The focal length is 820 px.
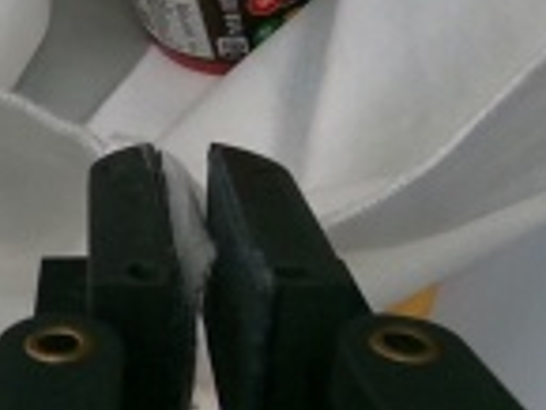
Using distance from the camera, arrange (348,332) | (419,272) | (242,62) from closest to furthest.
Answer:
(348,332) → (419,272) → (242,62)

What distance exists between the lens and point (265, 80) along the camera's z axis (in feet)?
0.693

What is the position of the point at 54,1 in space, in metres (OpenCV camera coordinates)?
(-0.072, -0.068, 0.263)

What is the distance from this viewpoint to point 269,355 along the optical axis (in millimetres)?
80

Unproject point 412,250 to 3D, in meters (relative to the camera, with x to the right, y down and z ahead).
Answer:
(0.025, 0.008, 0.165)

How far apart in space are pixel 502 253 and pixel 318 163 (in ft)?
0.176

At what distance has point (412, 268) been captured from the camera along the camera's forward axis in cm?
16.7

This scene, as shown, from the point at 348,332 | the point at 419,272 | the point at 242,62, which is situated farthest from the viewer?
the point at 242,62

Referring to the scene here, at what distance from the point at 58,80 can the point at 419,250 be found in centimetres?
13.0

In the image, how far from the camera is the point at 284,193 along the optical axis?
0.321 ft

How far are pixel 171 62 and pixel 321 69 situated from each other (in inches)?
2.70

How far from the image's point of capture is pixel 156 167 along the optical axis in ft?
0.345

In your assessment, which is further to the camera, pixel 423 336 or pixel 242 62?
pixel 242 62

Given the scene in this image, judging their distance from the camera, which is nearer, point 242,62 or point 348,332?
point 348,332

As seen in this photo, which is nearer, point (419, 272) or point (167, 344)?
point (167, 344)

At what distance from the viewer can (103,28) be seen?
25.5 centimetres

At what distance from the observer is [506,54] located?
19.9 cm

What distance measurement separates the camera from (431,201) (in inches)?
5.92

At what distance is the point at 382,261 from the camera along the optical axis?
6.31 inches

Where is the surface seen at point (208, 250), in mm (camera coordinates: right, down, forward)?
(-8, 5, 96)

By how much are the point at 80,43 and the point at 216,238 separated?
0.175 metres
